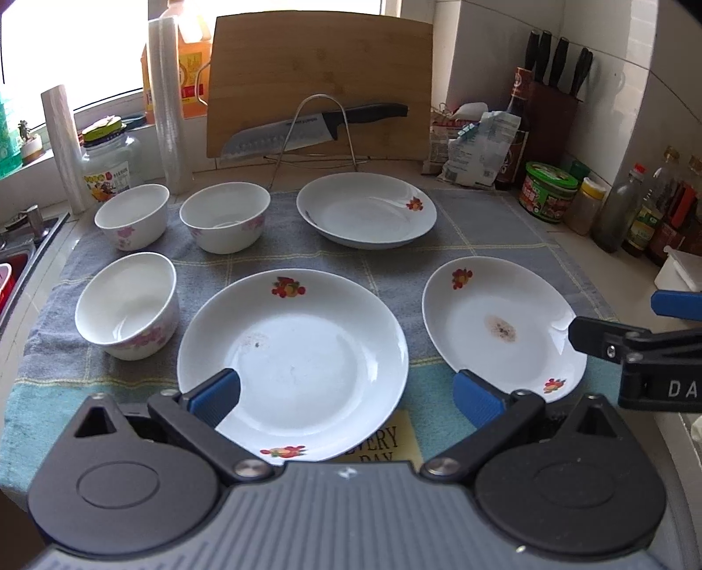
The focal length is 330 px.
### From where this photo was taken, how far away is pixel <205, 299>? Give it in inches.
12.4in

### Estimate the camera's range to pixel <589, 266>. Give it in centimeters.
41.5cm

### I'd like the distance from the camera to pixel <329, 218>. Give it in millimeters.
424mm

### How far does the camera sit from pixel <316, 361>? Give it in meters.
0.271m

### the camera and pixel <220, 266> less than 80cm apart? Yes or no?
yes

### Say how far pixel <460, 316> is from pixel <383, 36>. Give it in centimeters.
44.4cm

